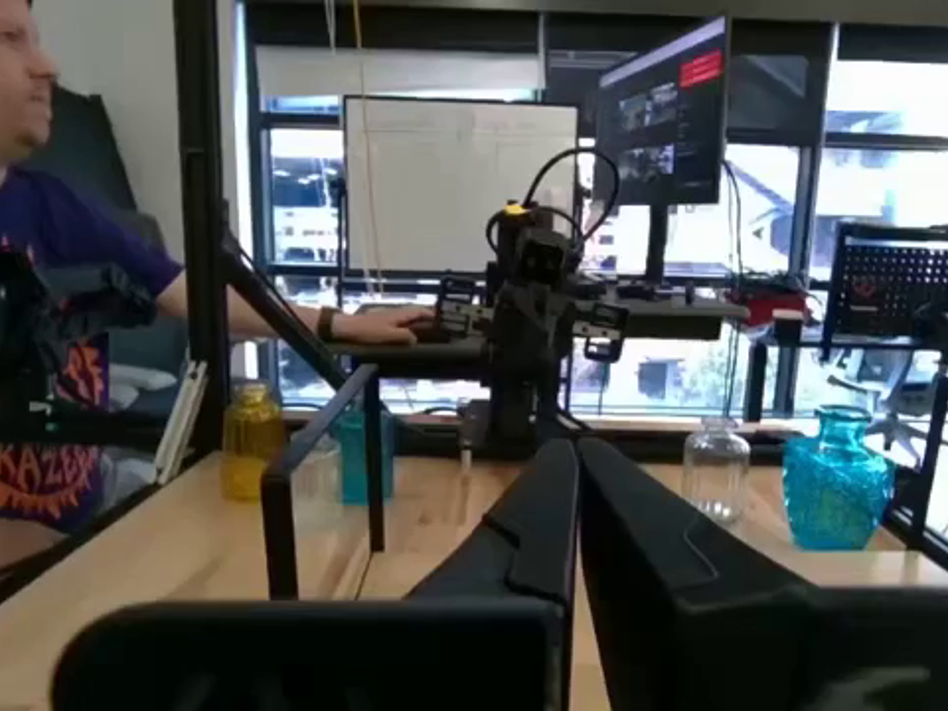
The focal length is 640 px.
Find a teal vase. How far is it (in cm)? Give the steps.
Location: (840, 476)
Edges: (838, 407), (838, 550)
Apparent size = 550 − 407 = 143 px
Physical size ≈ 12.3 cm
Distance from the camera = focal length × physical size ÷ apparent size = 640 × 12.3 ÷ 143 = 55.0 cm
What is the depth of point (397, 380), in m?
1.144
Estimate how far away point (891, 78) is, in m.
3.532
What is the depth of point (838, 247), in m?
2.442
